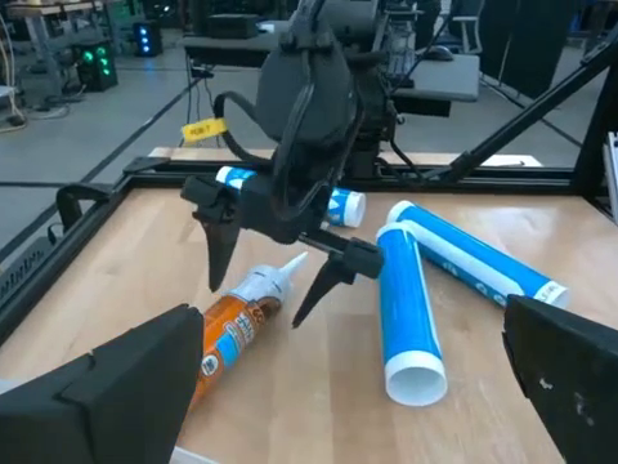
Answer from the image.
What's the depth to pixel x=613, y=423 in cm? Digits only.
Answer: 7.0
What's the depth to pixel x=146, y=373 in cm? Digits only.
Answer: 7.5
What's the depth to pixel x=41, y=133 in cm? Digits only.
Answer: 347.7
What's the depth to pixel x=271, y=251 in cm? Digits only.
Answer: 52.5
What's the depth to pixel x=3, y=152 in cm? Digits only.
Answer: 310.7
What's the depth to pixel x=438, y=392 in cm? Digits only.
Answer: 32.4
